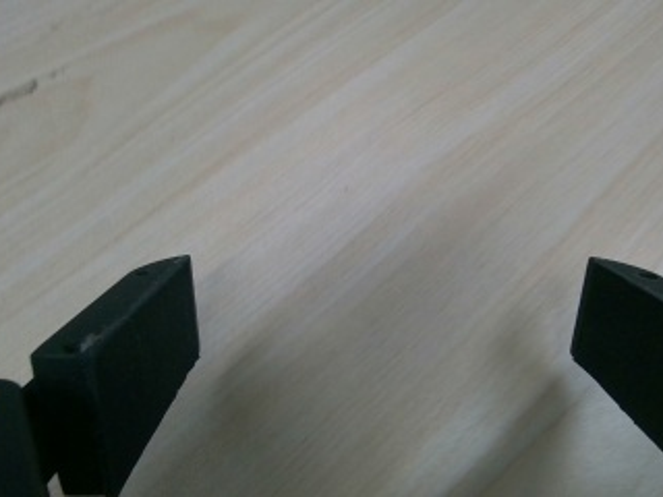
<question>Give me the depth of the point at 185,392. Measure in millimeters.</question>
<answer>roughly 111 millimeters</answer>
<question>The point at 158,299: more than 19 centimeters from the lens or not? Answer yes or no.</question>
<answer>no</answer>
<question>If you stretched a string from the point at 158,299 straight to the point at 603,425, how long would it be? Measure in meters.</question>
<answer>roughly 0.100 meters</answer>
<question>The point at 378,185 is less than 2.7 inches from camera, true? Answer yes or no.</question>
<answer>no</answer>
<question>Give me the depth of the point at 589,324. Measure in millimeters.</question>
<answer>roughly 85 millimeters</answer>
